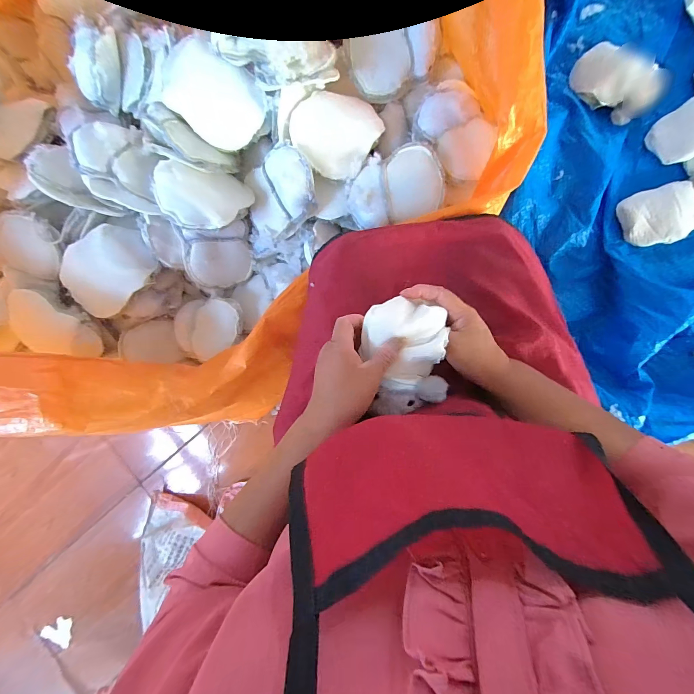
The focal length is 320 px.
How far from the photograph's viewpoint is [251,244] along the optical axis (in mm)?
693

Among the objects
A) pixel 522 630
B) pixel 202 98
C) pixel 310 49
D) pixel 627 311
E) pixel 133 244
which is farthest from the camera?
pixel 627 311

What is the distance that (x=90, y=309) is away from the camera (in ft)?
2.062

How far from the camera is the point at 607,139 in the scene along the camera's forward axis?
707 mm

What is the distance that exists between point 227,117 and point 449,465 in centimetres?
66.4

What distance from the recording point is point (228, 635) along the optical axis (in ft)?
0.620

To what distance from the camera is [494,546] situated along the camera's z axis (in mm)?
184

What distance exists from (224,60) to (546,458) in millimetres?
715

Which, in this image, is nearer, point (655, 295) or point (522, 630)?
point (522, 630)

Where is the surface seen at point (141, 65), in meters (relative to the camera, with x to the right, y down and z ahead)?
(-0.400, -0.549, 0.623)

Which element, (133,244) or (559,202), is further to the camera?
(559,202)

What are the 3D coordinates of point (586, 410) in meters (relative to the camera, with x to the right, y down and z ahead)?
(0.248, 0.066, 0.330)

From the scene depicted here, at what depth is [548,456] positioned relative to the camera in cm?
23.2

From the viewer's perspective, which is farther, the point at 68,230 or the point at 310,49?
the point at 68,230

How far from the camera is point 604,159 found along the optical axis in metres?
0.698

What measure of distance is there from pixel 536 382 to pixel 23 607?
1512 millimetres

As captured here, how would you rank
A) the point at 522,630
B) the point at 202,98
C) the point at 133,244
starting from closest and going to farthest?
the point at 522,630 → the point at 202,98 → the point at 133,244

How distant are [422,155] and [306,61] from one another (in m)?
0.236

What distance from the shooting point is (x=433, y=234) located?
0.481m

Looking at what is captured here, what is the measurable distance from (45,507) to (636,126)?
5.917 feet

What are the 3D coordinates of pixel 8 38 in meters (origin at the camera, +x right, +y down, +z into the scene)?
(-0.774, -0.704, 0.731)

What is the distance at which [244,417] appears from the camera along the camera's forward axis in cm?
80.8

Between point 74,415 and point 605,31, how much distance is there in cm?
131.0
